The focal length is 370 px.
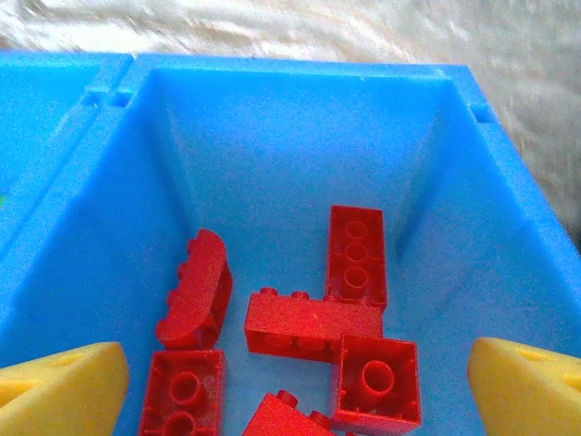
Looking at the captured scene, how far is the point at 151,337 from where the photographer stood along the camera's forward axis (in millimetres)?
158

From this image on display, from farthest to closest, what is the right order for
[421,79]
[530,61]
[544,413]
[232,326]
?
[530,61]
[232,326]
[421,79]
[544,413]

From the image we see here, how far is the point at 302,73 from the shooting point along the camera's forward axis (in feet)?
0.509

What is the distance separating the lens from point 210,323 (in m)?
0.160

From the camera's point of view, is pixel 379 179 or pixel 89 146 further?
pixel 379 179

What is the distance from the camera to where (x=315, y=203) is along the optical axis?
7.97 inches

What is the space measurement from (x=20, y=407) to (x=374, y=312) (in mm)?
125

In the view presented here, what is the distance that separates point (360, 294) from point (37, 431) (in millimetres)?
130

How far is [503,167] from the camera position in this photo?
0.124 meters

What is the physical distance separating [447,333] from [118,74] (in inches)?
6.88

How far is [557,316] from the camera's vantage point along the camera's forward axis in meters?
0.097

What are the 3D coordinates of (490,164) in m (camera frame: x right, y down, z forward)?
(0.071, -0.019, 0.129)

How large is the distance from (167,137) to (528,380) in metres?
0.162

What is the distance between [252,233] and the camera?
0.708ft

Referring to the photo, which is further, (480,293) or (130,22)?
(130,22)

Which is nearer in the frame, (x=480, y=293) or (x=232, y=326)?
(x=480, y=293)

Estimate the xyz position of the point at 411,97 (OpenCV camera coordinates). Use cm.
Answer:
(5.3, -5.3, 16.0)

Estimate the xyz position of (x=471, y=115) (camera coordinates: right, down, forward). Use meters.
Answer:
(0.071, -0.040, 0.142)

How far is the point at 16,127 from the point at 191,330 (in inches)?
5.42

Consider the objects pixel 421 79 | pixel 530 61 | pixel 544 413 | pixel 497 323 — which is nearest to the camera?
pixel 544 413

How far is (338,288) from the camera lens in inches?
6.90

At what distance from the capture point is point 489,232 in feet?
0.417

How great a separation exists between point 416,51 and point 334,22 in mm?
74
